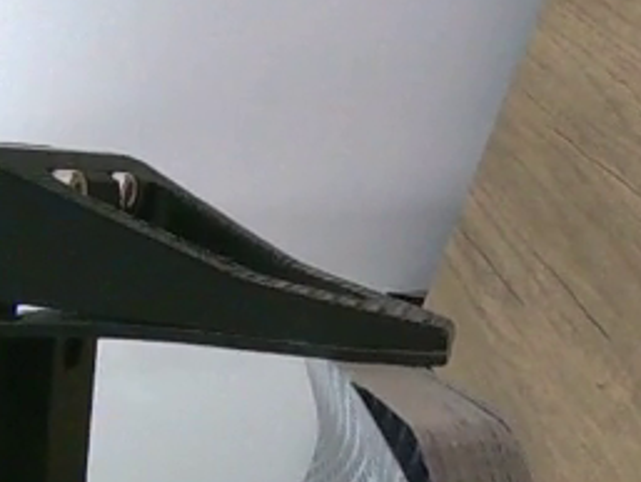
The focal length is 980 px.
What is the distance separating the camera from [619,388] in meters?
0.426

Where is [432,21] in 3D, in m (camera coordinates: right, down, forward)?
(0.072, -0.136, 0.627)

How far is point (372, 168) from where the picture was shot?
66.9cm

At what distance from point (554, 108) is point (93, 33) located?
0.271 m

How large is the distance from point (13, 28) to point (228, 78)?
0.125m

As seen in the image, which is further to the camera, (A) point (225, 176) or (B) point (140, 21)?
(A) point (225, 176)

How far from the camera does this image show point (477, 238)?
23.15 inches

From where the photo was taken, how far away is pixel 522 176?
0.550m

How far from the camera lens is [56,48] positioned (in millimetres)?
597

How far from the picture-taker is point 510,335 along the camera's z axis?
0.530m

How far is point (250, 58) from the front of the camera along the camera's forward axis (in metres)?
0.619

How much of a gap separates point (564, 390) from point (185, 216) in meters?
0.330

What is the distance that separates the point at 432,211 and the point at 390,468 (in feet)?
1.892

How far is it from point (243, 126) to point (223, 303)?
50.5 cm

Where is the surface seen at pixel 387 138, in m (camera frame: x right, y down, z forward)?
(0.046, -0.066, 0.659)

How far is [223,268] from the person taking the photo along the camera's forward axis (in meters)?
0.143

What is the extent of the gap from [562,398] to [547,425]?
1.8cm

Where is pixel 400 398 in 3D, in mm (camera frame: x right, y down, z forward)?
(11, 21, 125)

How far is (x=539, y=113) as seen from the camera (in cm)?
54.4
